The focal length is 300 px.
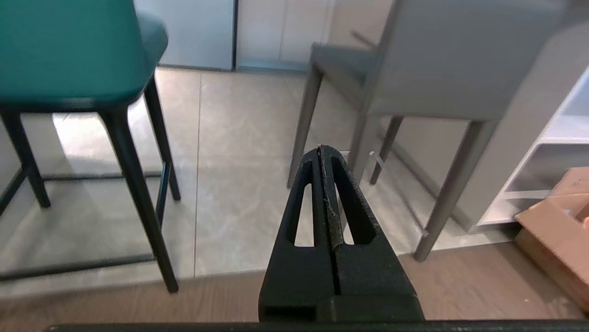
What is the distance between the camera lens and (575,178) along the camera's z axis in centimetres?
106.6

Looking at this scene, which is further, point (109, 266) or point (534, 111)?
point (534, 111)

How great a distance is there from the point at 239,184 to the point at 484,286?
967 millimetres

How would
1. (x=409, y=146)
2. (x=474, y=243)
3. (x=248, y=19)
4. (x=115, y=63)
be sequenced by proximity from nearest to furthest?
1. (x=115, y=63)
2. (x=474, y=243)
3. (x=409, y=146)
4. (x=248, y=19)

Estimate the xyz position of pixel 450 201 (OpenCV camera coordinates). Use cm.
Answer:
(46.7, 10.5, 88.7)

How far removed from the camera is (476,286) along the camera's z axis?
39.23 inches

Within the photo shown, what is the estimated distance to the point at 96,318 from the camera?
738mm

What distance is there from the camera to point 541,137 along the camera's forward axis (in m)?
0.877

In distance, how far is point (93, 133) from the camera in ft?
4.473

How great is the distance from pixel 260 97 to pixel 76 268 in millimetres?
1517

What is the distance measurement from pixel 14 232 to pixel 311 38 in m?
2.162

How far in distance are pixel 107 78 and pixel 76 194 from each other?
0.789m

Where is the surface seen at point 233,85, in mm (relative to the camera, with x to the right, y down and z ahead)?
(-439, -568, 2094)

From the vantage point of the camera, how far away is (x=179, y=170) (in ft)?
4.102

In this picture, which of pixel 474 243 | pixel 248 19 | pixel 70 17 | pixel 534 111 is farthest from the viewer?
pixel 248 19

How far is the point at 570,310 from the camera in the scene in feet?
3.219

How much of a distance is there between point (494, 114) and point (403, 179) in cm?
75.7

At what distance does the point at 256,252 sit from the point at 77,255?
0.522 meters

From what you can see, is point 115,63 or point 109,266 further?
point 109,266

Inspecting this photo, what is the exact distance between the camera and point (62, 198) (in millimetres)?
1025

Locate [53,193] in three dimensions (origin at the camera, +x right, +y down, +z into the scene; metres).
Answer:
(-0.847, 0.094, 1.033)

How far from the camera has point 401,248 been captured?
1.084m

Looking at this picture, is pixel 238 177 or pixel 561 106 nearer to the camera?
pixel 561 106
